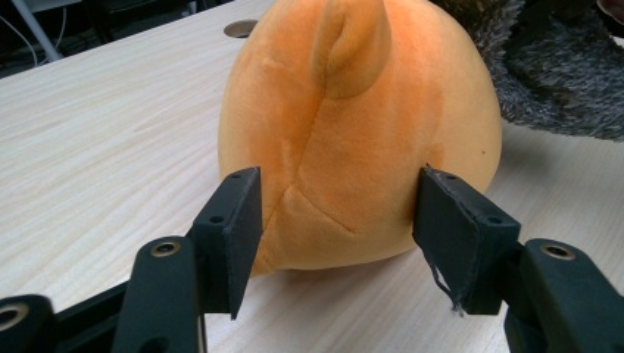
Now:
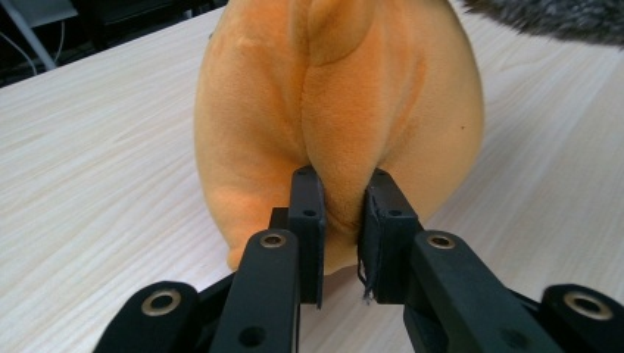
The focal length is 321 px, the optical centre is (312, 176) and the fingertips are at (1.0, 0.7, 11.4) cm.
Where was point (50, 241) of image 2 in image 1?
[75, 227]
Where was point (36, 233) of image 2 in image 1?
[60, 218]
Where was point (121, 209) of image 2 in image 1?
[144, 197]
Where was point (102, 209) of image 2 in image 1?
[124, 197]
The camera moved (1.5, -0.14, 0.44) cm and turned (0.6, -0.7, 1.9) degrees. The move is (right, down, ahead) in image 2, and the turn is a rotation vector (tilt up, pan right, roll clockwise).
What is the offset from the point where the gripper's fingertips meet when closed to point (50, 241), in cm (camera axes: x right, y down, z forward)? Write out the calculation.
Same point in image 1: (75, 227)
Lens distortion: small
With the camera's turn undone = (75, 227) rotated by (-0.6, 0.7, -1.9) degrees = (82, 238)
Shift in x = 82 - 50 = 32 px
Pixels from centre = 82 - 312 = -230 px
Depth = (focal length × move right - pixels from centre × move ahead) / shift = (321 × 1.5 - (-230) × 0.44) / 32 = (481.5 - (-101.2)) / 32 = 582.7 / 32 = 18.2 cm
Right of the camera ≈ -15.0 cm
Down from the camera ≈ 3.8 cm
Offset = (right, down, depth) - fingertips = (-15.0, 3.8, 18.2) - (1.0, 0.7, 11.4) = (-16.0, 3.1, 6.8) cm
Between the fingers? no
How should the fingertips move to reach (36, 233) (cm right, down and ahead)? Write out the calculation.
Same point in image 1: (60, 218)
Lens distortion: small
With the camera's turn undone = (60, 218) rotated by (-0.6, 0.7, -1.9) degrees = (67, 229)
Shift in x = 67 - 36 = 31 px
Pixels from centre = 67 - 312 = -245 px
Depth = (focal length × move right - pixels from centre × move ahead) / shift = (321 × 1.5 - (-245) × 0.44) / 31 = (481.5 - (-107.8)) / 31 = 589.3 / 31 = 19.0 cm
Right of the camera ≈ -16.6 cm
Down from the camera ≈ 3.4 cm
Offset = (right, down, depth) - fingertips = (-16.6, 3.4, 19.0) - (1.0, 0.7, 11.4) = (-17.6, 2.7, 7.6) cm
Between the fingers? no
